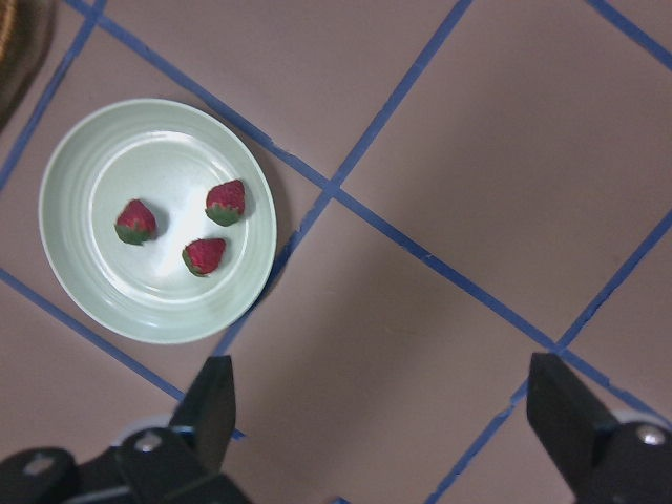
**Question:** Can you estimate how wide the plate actually is (centimeters)?
**Answer:** 19.8

**Question:** Report the depth value at the plate. [centimeters]
**Answer:** 41.1

